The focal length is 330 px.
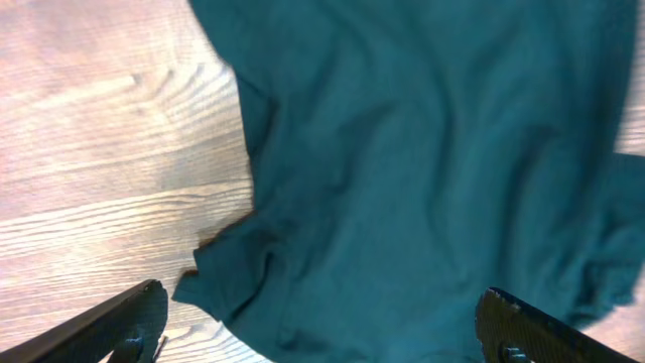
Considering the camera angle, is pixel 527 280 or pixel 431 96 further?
pixel 527 280

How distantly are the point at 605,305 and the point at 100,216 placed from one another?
2.023 ft

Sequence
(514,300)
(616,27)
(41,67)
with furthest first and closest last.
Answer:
(616,27)
(41,67)
(514,300)

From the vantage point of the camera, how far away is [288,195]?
359 millimetres

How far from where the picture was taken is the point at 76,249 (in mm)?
354

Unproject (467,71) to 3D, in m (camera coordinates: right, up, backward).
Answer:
(0.154, 0.119, -0.349)

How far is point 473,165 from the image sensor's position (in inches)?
14.55

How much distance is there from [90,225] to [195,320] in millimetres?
156

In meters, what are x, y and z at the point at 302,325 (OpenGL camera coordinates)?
(-0.025, -0.171, -0.392)

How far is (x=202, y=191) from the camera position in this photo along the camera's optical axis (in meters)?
0.353

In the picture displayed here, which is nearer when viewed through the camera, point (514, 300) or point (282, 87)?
point (514, 300)

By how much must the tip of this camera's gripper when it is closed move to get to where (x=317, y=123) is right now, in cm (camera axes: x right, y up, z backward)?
(-0.5, 9.6, -25.2)

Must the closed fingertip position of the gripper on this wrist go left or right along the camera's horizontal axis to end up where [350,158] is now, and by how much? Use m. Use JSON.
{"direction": "right", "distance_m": 0.030}

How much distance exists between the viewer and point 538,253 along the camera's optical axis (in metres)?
0.396

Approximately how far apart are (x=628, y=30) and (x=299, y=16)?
1.168 feet

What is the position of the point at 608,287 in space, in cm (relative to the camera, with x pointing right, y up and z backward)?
(36.1, -13.4, -41.1)

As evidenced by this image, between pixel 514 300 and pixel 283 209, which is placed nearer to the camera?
pixel 514 300

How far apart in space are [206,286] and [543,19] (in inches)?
18.29

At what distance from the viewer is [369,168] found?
1.184 feet

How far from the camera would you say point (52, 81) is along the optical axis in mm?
320

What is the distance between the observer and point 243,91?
0.336m

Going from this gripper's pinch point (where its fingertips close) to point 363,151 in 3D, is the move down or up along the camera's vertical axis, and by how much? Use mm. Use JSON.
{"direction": "up", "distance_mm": 67}

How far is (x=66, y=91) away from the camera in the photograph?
1.060 feet

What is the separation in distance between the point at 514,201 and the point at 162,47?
418mm

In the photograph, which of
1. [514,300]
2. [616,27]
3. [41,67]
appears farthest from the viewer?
[616,27]

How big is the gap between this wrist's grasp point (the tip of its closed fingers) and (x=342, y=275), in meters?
0.298

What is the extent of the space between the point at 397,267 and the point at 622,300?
0.303m
